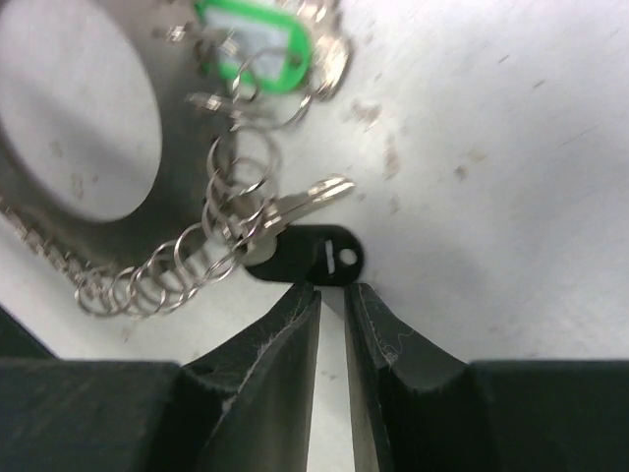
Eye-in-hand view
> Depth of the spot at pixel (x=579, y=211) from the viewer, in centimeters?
Depth: 11.3 cm.
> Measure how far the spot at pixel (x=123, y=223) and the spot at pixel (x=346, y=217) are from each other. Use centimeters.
I get 9.7 cm.
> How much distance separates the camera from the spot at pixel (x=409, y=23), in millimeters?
The camera is 111 mm from the spot at pixel (x=409, y=23).
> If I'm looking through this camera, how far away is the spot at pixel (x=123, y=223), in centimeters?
The depth is 18.0 cm.
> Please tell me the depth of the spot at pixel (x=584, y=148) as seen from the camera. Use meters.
I'd estimate 0.106 m.
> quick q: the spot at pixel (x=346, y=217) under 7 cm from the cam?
no
